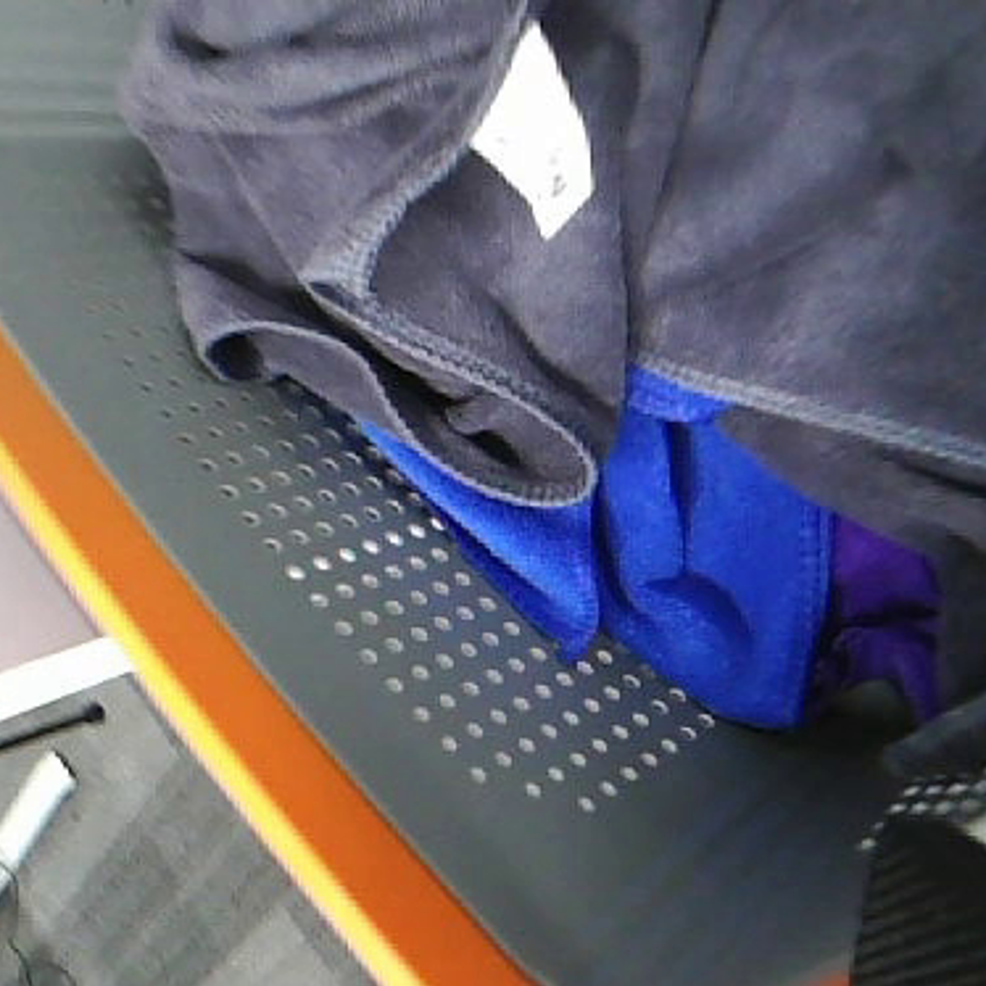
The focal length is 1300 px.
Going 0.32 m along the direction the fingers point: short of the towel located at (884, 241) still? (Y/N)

N

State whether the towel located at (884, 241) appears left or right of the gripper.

right

